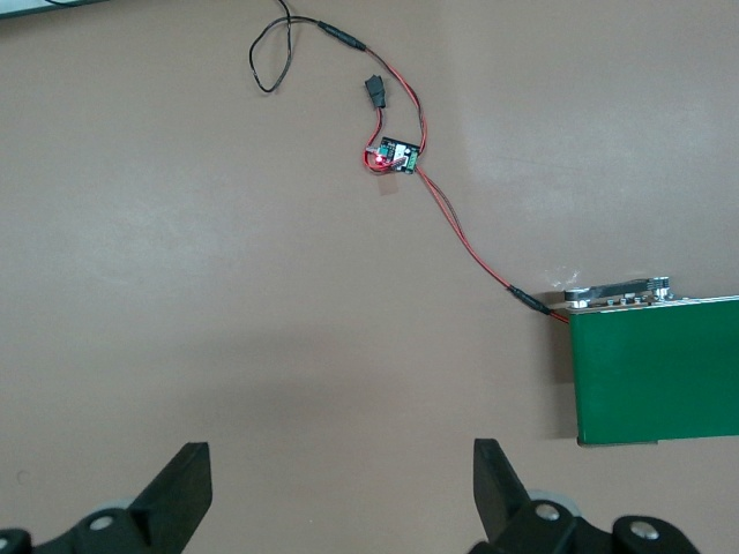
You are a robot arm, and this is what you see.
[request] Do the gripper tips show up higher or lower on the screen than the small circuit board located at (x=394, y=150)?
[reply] Lower.
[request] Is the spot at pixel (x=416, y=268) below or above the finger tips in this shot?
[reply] Above.
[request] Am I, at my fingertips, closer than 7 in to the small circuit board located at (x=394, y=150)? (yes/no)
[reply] No.
